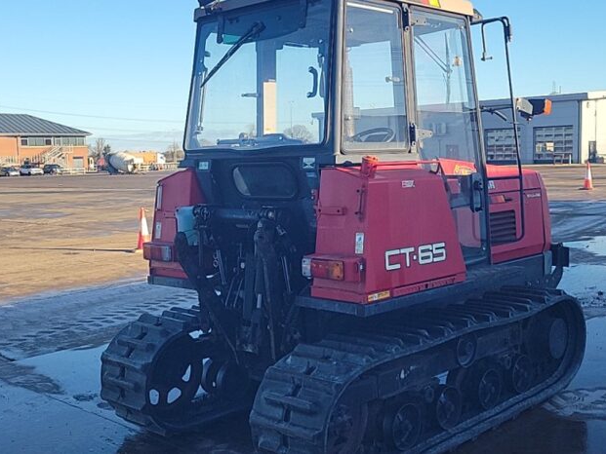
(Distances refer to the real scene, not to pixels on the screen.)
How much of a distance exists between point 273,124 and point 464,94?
61.0 inches

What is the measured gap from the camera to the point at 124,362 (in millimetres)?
5686

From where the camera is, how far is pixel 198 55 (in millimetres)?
5870

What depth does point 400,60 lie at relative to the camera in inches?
209

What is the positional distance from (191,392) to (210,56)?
2.52 metres

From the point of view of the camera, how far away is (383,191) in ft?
15.6

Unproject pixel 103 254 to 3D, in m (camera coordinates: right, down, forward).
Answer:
(-3.81, 0.53, 15.39)

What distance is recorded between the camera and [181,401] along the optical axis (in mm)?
5983

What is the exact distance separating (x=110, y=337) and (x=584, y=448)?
5222 millimetres

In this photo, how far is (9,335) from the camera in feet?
29.5

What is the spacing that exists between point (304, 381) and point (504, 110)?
2.94 metres

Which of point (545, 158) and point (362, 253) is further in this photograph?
point (545, 158)

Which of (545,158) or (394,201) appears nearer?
(394,201)

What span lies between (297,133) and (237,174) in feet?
2.22

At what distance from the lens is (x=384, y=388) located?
16.2 feet

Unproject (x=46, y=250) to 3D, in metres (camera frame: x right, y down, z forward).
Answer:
(-5.22, 0.49, 16.37)

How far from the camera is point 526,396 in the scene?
6.08 meters

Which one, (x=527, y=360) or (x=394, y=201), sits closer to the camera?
(x=394, y=201)

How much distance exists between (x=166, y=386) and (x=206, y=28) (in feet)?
8.57

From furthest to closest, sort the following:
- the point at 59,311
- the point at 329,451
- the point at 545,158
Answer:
the point at 545,158
the point at 59,311
the point at 329,451

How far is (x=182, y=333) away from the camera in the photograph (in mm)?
5818

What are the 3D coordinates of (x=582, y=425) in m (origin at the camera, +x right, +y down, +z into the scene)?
(2.03, 1.44, 5.76)

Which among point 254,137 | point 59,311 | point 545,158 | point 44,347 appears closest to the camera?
point 254,137
